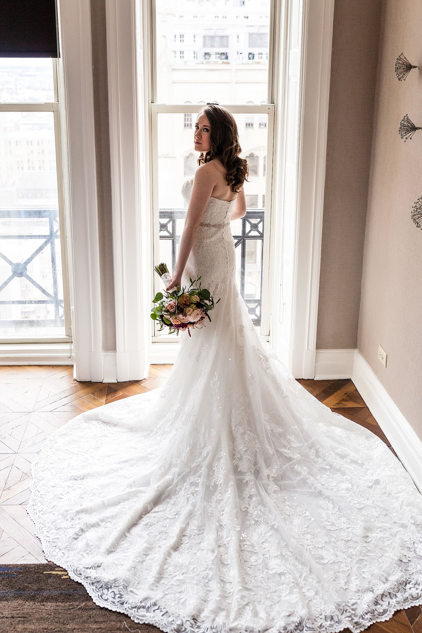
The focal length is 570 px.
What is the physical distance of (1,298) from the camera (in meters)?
4.64

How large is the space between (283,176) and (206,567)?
295 cm

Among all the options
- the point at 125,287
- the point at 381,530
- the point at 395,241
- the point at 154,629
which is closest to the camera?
the point at 154,629

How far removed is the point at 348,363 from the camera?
168 inches

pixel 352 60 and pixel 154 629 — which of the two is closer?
pixel 154 629

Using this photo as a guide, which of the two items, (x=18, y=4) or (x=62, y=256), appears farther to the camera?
(x=62, y=256)

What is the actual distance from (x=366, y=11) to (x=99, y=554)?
3.54m

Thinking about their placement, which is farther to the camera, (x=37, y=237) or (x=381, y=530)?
(x=37, y=237)

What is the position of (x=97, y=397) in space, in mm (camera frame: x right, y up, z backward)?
(-775, -554, -3938)

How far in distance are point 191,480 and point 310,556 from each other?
2.20 ft

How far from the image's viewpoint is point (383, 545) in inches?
94.4

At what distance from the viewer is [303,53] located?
372 cm

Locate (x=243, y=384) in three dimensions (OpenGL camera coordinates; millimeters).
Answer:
(168, -350, -2938)

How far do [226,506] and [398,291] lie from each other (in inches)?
62.5

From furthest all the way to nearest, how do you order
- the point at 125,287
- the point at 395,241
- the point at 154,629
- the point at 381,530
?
1. the point at 125,287
2. the point at 395,241
3. the point at 381,530
4. the point at 154,629

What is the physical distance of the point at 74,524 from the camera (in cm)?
254

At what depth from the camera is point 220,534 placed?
7.96 feet

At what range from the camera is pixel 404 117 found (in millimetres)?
3062

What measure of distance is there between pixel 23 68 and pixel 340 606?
3973 millimetres

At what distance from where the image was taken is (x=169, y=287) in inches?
115

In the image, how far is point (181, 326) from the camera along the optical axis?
2748 millimetres

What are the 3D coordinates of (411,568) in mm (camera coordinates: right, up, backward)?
(802, -1007, -2297)

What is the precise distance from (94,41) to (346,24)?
1.62m
